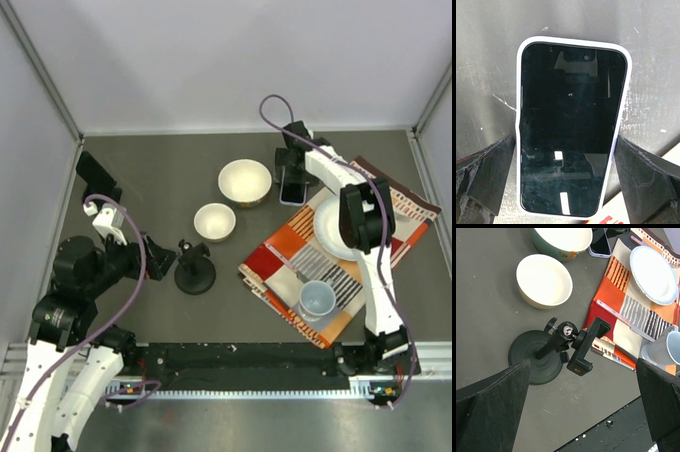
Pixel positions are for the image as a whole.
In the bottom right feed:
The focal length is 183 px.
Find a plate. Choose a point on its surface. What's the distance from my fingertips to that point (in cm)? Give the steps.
Where the fingertips would meet: at (582, 363), depth: about 14.9 cm
Plate: at (654, 267), depth: about 61.1 cm
Ahead = object depth - fingertip depth = 61.1 - 14.9 = 46.2 cm
Right of the fingertips: about 24.4 cm
Down from the fingertips: about -26.4 cm
Distance = sqrt(ahead^2 + right^2 + down^2) = sqrt(46.2^2 + 24.4^2 + (-26.4)^2) = 58.5 cm
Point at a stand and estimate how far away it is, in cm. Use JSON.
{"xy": [552, 347], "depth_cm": 27.0}
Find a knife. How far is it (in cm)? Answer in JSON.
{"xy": [626, 320], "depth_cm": 50.7}
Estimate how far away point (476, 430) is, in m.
0.08
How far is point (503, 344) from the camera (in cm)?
35.3
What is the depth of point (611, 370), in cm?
45.0
